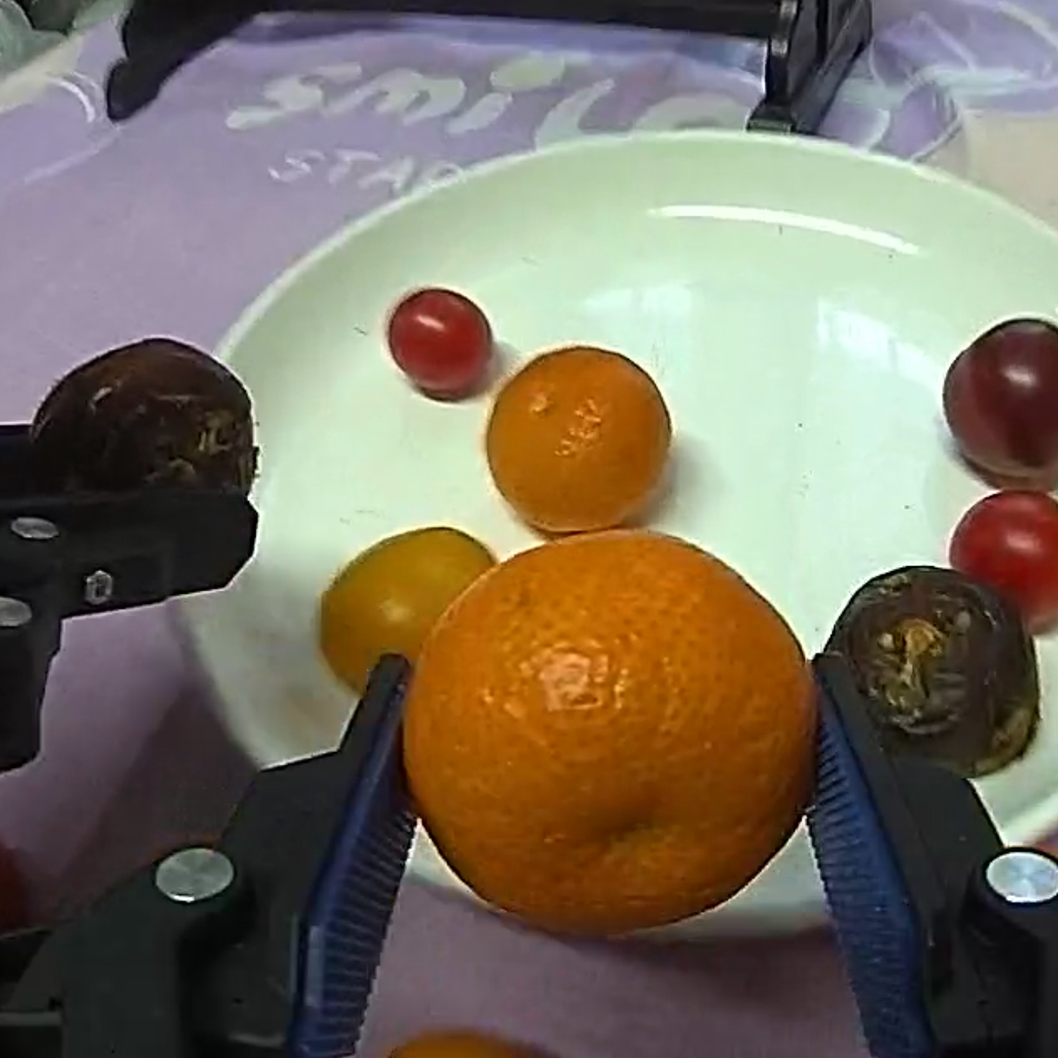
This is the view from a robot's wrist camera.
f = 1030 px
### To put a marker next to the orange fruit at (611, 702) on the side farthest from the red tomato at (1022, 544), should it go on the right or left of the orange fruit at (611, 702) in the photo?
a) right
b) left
b) left

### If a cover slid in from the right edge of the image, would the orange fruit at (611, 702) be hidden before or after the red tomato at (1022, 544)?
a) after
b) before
a) after

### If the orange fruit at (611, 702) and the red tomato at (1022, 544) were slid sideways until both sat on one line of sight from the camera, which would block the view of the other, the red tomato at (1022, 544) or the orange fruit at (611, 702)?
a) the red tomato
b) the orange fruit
b) the orange fruit

